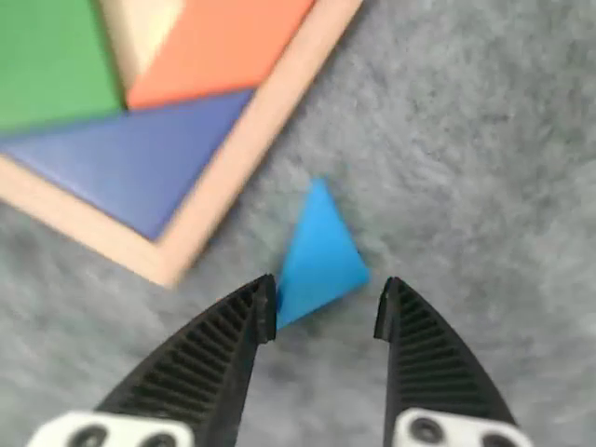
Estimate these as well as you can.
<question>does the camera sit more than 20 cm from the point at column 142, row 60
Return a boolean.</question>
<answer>false</answer>
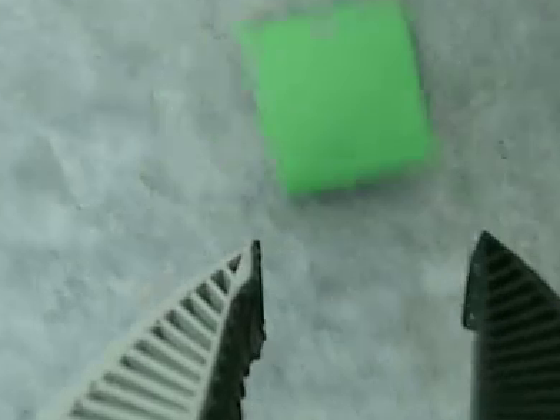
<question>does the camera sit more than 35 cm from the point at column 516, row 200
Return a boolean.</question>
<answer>false</answer>
